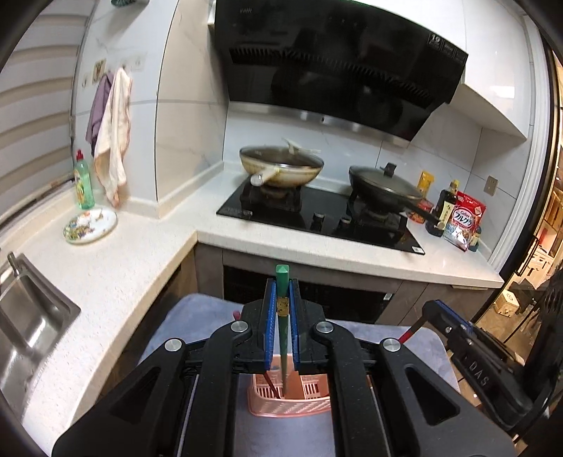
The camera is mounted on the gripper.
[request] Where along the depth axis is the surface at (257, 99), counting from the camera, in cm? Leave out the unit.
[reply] 85.4
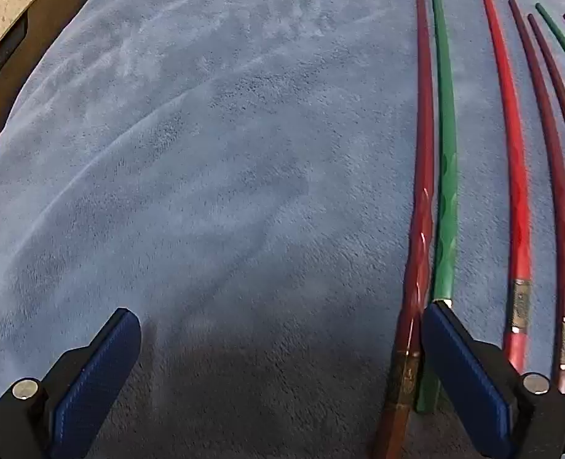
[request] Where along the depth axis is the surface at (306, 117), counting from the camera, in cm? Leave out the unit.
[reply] 15.7
